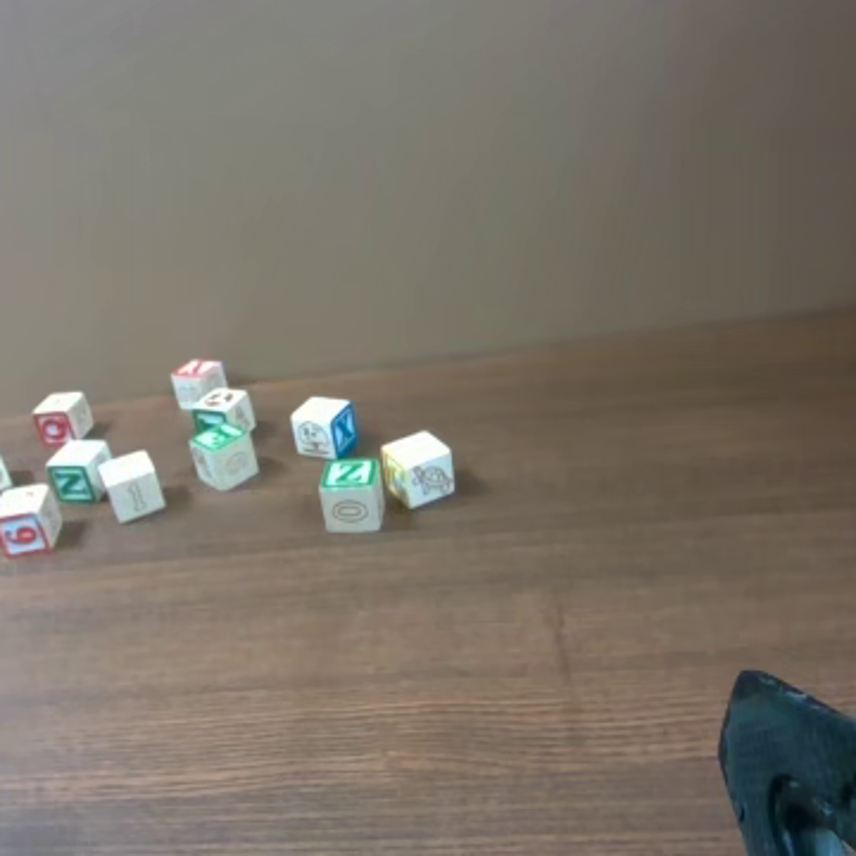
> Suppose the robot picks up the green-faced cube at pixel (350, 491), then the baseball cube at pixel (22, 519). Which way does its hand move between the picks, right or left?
Left
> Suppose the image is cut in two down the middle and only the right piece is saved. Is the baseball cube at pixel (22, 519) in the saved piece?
No
